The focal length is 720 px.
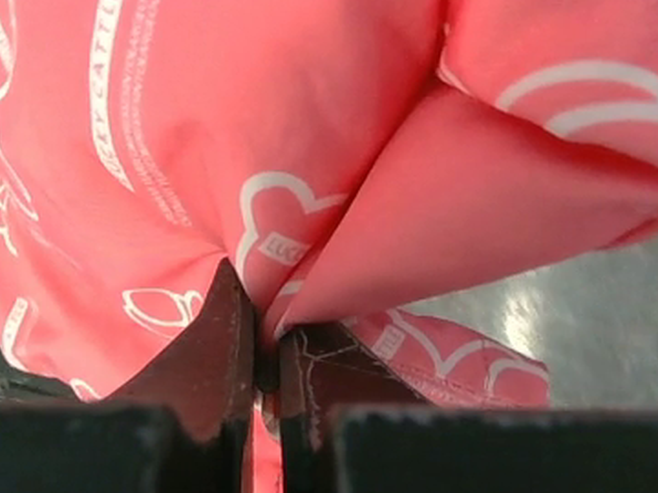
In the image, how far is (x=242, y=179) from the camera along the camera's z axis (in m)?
0.12

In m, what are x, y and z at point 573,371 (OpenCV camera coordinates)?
(0.133, 0.068, 0.407)

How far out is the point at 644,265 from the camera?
37.7cm

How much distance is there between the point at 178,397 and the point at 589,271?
1.123ft

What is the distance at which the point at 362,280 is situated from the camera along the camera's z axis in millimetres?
105

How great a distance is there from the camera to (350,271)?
0.10 metres

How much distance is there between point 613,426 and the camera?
3.5 cm

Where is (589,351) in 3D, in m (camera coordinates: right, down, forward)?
(0.140, 0.056, 0.401)

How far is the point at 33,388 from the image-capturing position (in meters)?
0.52

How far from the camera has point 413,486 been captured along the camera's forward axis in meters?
0.03

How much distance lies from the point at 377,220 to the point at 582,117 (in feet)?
0.10

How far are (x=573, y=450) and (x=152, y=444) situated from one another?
0.065ft

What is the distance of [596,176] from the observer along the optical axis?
0.10m

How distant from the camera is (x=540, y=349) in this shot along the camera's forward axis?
16.06 inches

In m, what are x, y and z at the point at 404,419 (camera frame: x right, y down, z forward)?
(0.004, 0.008, 0.035)

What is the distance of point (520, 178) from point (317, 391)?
4.4cm
